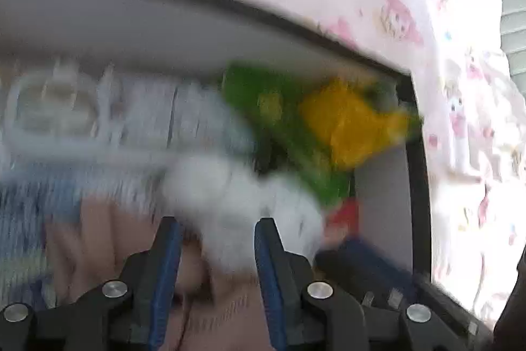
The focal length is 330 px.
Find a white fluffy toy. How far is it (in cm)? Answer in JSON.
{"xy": [210, 191], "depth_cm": 15.2}
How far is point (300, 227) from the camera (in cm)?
16.5
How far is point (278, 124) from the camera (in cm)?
21.9
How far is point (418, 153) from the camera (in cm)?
21.6
